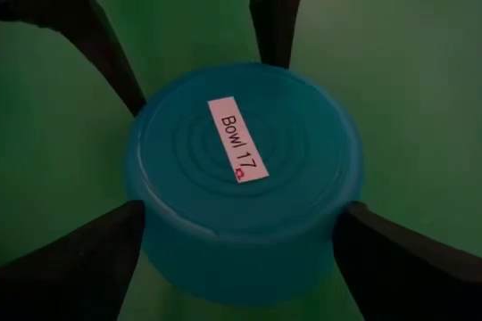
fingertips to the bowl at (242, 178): 1.5cm
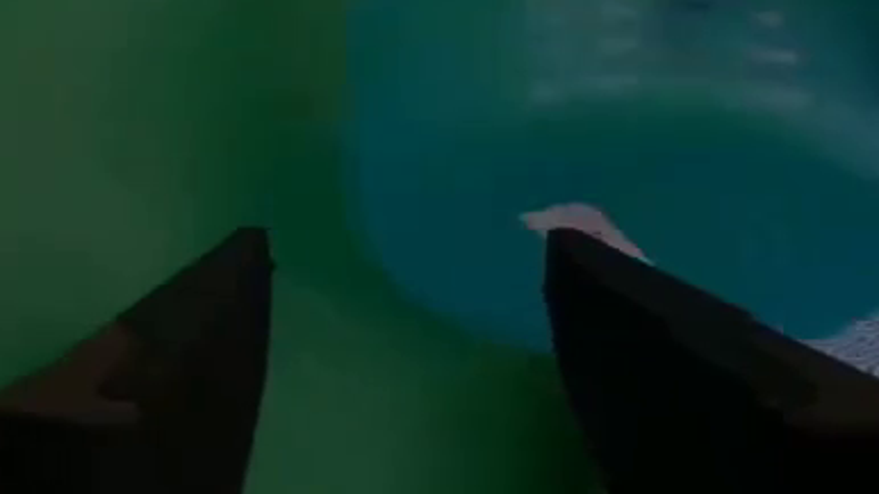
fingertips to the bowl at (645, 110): 4.1cm
